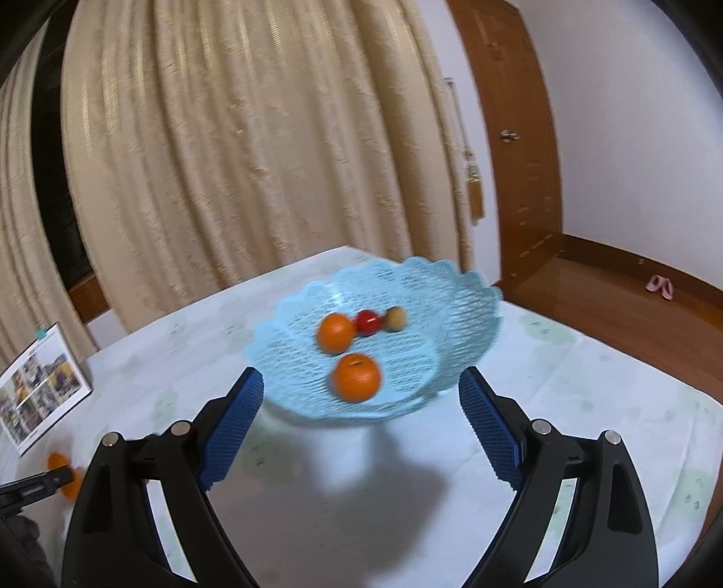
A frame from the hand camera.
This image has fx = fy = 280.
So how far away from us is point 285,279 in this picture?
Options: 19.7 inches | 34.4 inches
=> 19.7 inches
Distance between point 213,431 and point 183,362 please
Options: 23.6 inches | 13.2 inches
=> 13.2 inches
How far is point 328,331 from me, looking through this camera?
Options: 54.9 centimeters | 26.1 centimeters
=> 26.1 centimeters
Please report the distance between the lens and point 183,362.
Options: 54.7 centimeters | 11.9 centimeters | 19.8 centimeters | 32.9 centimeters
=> 32.9 centimeters
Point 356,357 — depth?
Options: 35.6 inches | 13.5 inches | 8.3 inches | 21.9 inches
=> 8.3 inches
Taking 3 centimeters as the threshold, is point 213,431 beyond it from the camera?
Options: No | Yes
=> Yes
